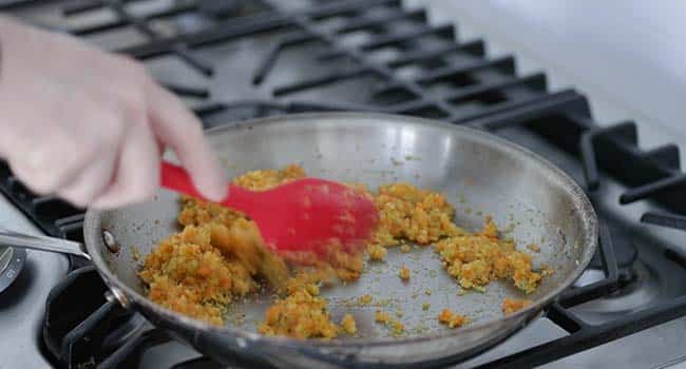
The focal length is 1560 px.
Query: Need the pan rim's length.
A. 256 millimeters
B. 534 millimeters
Result: A.
Query: Say the depth of the pan rim.
A. 90 millimeters
B. 182 millimeters
C. 367 millimeters
D. 742 millimeters
Result: D.
Query: Tell me the distance between the camera and the red silicone spatula.
A. 864 millimeters
B. 219 millimeters
C. 1716 millimeters
D. 435 millimeters
Result: A.
